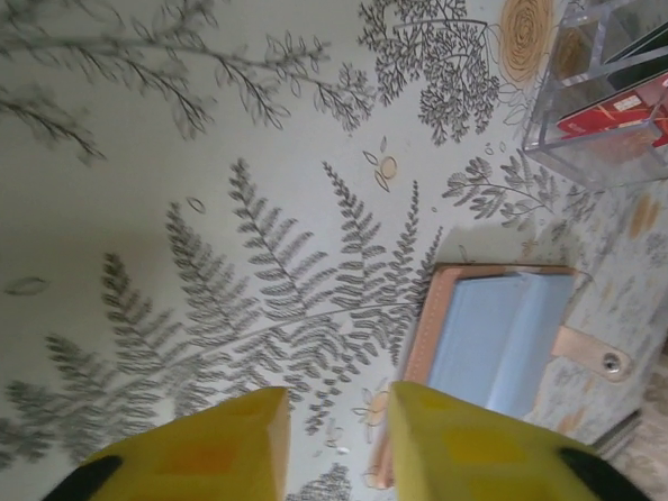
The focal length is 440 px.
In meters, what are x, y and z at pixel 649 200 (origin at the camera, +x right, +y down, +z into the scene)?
(0.267, -0.042, 0.368)

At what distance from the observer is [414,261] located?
0.173 m

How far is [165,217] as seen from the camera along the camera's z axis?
10.3cm

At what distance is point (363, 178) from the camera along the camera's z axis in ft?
0.464

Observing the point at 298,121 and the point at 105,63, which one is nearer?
the point at 105,63

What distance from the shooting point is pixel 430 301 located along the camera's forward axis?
0.587 ft

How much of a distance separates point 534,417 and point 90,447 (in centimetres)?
32.3

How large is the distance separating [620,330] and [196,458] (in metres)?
0.476

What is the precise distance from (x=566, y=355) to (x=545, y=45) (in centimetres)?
20.6

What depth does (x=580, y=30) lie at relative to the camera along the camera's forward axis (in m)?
0.202

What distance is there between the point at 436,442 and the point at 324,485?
13.1cm

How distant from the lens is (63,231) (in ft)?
0.295

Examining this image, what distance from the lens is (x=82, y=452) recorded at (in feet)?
0.351

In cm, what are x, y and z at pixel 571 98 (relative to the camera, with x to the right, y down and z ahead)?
(11.3, -7.3, 20.7)

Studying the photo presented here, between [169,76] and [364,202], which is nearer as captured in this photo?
[169,76]

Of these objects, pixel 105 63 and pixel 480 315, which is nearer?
pixel 105 63

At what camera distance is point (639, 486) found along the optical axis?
2.259 ft

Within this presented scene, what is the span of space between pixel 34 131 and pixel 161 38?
3.2 cm

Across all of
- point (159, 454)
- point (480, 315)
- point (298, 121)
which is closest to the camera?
point (159, 454)

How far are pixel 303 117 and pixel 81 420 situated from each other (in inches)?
3.73

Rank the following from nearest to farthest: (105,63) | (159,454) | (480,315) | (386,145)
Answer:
1. (159,454)
2. (105,63)
3. (386,145)
4. (480,315)

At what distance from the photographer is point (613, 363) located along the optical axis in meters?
0.272

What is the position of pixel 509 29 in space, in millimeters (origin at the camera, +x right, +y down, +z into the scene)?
(69, -86, 169)
